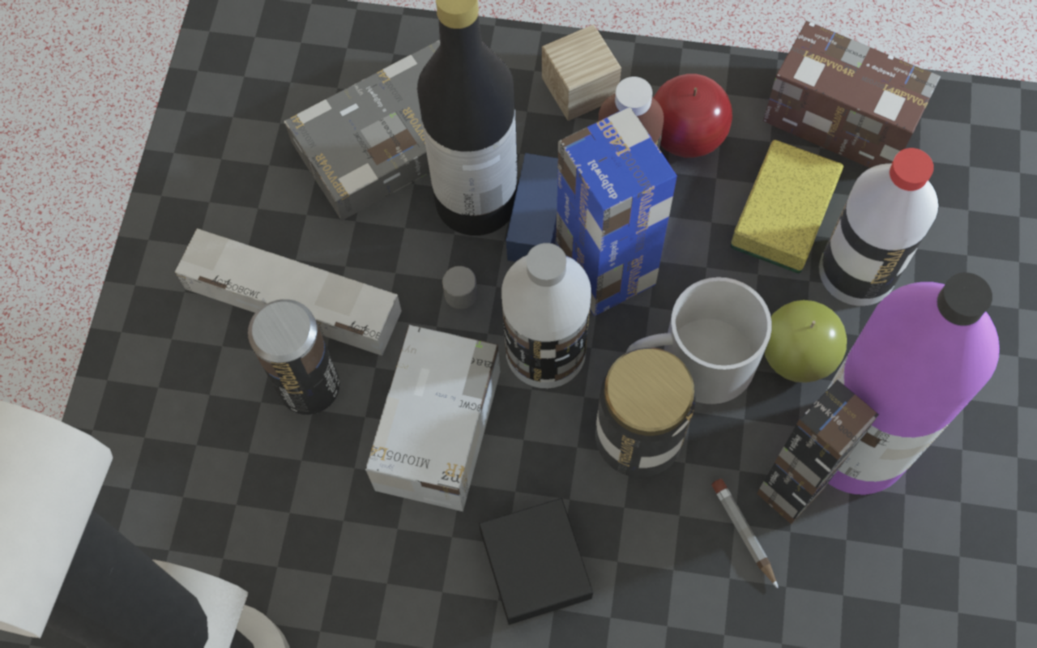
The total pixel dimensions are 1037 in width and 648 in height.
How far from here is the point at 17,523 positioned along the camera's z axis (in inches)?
20.92

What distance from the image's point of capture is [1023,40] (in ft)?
7.014

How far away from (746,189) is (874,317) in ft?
1.080

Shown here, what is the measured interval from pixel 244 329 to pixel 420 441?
0.217m

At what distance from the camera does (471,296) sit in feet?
3.733

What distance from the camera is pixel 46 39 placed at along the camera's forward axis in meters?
2.171

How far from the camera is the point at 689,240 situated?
1176 mm

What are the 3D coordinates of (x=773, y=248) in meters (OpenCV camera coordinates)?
(0.222, -0.066, 1.139)

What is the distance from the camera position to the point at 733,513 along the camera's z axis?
1069 millimetres

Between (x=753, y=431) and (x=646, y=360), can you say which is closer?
(x=646, y=360)

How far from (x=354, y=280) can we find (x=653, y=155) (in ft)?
0.972

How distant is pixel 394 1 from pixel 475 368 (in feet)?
4.191

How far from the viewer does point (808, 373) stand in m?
1.079

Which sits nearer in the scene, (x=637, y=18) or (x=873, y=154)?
(x=873, y=154)

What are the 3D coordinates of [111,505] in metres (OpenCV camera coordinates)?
(-0.340, 0.151, 1.090)

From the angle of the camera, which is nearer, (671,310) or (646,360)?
(646,360)

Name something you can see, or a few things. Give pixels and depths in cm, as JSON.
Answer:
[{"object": "block", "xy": [580, 71], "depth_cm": 118.4}]

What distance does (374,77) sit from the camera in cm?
120.2
